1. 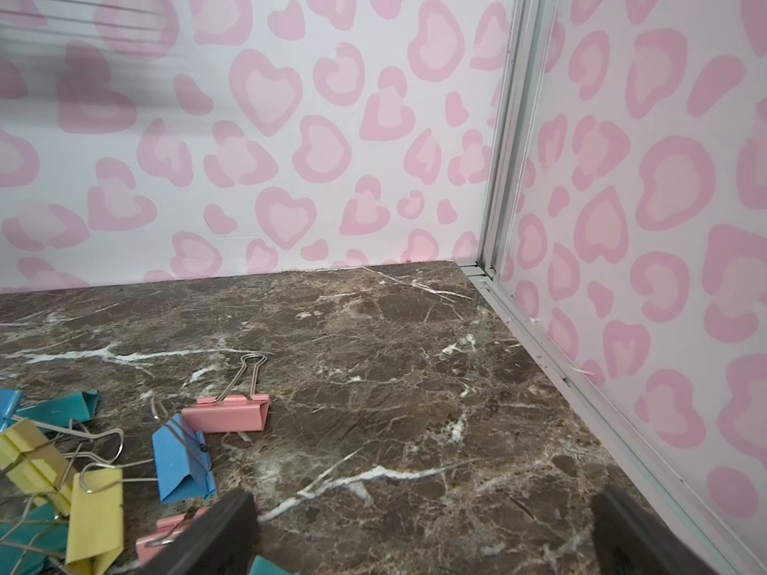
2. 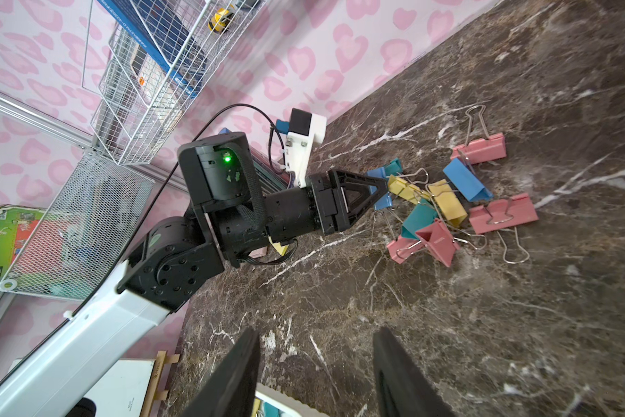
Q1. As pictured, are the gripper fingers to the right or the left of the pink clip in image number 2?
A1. left

